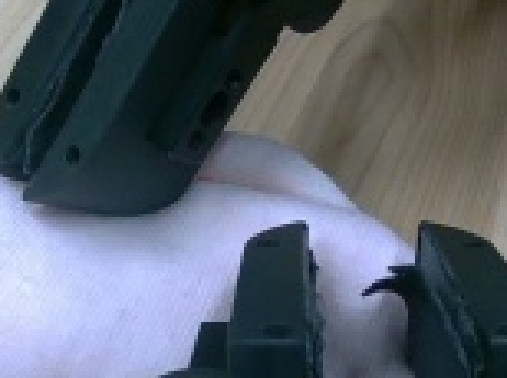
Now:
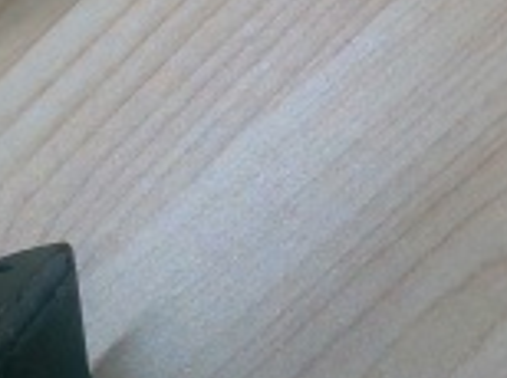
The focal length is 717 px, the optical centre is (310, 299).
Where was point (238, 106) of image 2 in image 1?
out of view
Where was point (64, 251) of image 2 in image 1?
on the gripper
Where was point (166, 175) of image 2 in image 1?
out of view
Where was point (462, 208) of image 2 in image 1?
out of view
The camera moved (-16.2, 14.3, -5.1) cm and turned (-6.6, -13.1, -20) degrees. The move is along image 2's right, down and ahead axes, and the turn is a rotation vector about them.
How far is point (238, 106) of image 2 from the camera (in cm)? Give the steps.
Same point in image 1: out of view, so can't triangulate
Depth by eye ≈ 12.3 cm
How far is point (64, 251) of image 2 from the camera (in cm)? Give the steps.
Same point in image 1: it moves with the camera, so can't triangulate
Depth by eye ≈ 8.8 cm
